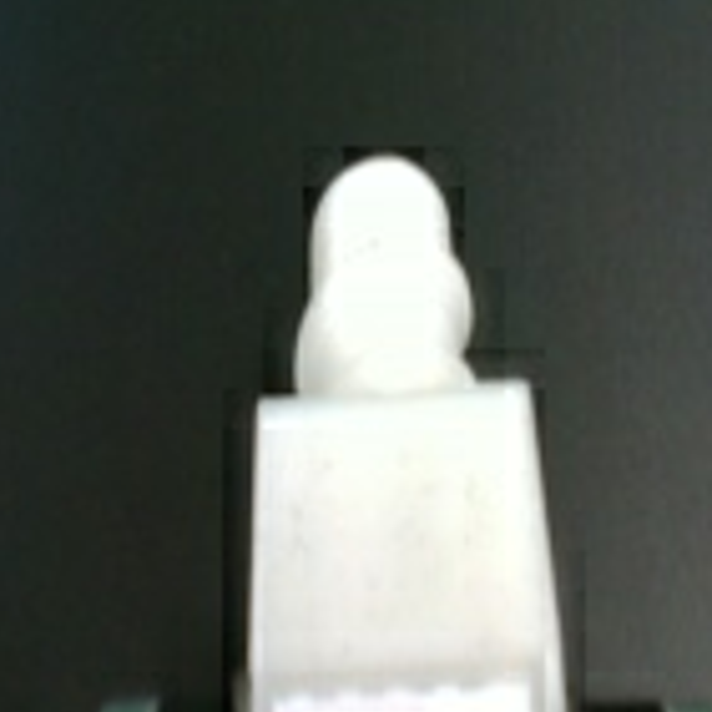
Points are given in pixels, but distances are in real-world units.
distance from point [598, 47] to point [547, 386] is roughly 4.7 cm
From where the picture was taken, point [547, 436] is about 12.2 cm away.
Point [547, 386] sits 12.5 cm from the camera.
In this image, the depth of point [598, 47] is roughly 15.1 cm.
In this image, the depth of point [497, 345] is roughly 12.8 cm.
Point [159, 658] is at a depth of 11.0 cm.
